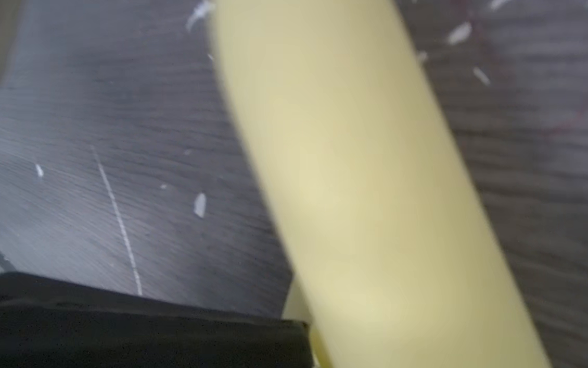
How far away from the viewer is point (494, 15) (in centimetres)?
6.2

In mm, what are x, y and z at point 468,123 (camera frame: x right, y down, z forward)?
(35, -11, 67)

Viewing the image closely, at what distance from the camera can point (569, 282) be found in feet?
0.19

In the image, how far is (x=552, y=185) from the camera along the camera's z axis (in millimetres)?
58

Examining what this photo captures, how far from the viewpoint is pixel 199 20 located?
0.12 meters

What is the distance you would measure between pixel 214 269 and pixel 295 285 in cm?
4.3

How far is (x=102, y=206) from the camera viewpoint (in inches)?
7.64

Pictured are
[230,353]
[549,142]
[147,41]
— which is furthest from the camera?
[147,41]

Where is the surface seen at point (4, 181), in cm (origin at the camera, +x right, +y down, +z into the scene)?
(-24.4, -0.1, 33.0)

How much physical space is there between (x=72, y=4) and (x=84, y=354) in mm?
180

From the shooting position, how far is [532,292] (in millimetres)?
61

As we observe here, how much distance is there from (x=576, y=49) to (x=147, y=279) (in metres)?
0.17

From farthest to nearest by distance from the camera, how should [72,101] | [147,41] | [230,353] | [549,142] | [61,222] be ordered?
[61,222], [72,101], [147,41], [230,353], [549,142]

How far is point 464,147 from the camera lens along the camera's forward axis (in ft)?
0.22

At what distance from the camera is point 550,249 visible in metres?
0.06

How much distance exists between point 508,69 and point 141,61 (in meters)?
0.14

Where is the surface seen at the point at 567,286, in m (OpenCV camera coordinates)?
(0.050, 0.017, 0.057)

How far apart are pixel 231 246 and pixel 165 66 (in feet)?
0.22

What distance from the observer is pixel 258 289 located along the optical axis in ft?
0.38

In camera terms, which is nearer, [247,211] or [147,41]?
[247,211]

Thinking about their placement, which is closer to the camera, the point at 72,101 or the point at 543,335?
the point at 543,335

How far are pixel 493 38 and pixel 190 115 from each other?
10.2 cm

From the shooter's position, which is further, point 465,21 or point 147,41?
point 147,41
